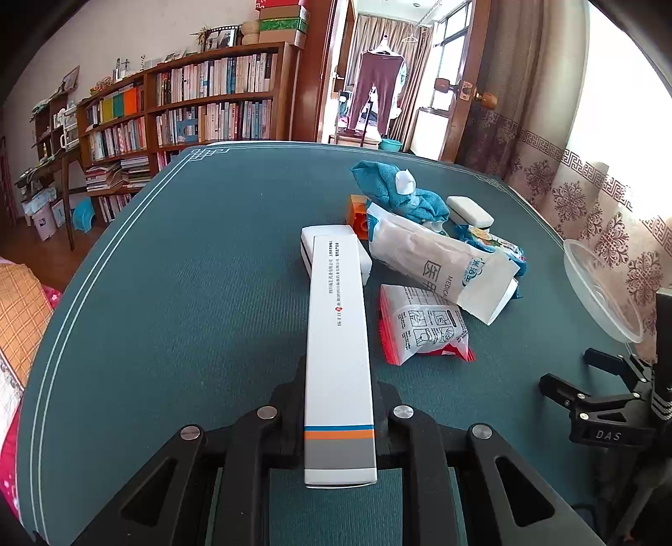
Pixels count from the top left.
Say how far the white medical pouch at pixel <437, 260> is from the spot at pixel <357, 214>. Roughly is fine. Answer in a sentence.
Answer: The estimated distance from the spot at pixel <357, 214> to the white medical pouch at pixel <437, 260> is 10 cm.
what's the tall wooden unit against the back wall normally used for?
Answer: Storing books
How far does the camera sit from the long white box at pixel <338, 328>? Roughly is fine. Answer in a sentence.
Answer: From the lens, the long white box at pixel <338, 328> is about 9 cm away.
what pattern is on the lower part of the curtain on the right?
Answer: Floral or leaf-like motifs
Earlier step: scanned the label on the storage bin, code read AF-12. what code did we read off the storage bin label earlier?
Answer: The storage bin label read AF-12.
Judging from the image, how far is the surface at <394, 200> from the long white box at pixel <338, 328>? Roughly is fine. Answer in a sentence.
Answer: The distance from the surface at <394, 200> to the long white box at pixel <338, 328> is 16 cm.
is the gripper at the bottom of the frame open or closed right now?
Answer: Closed on the long white box
